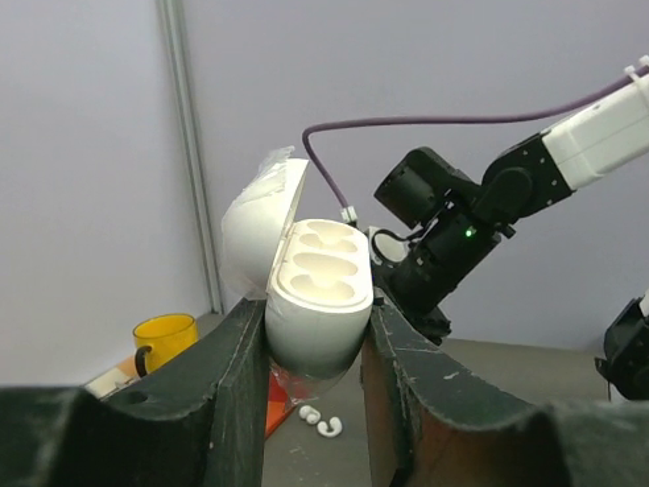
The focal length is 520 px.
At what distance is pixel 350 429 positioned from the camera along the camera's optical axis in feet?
1.981

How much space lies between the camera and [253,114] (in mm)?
945

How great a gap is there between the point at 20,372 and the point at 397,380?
797mm

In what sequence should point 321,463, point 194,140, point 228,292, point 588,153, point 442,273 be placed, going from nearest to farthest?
point 588,153
point 442,273
point 321,463
point 194,140
point 228,292

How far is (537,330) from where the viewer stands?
0.817 m

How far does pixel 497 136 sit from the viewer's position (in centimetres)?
76.5

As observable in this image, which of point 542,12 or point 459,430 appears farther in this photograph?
point 542,12

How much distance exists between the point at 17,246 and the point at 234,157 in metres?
0.414

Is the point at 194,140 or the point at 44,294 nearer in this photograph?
the point at 44,294

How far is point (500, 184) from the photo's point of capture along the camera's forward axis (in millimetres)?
442

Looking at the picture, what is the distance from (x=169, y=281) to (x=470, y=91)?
63.8 cm

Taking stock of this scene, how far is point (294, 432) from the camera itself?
61.1 cm

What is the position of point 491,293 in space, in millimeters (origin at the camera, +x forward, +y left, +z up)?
(836, -268, -80)

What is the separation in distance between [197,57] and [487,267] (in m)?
0.655

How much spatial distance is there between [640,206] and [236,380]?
77.5 cm

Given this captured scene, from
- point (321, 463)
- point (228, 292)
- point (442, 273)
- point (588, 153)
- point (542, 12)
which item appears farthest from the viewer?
point (228, 292)

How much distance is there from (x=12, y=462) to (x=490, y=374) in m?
0.728

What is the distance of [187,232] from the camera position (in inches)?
40.83

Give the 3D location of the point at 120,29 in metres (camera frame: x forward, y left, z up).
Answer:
(0.876, 0.354, 0.372)

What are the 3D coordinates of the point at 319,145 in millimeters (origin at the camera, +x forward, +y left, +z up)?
(900, 8, 171)

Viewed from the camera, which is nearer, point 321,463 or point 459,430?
point 459,430

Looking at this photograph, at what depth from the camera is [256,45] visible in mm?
908

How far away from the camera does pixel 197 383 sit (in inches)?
3.21
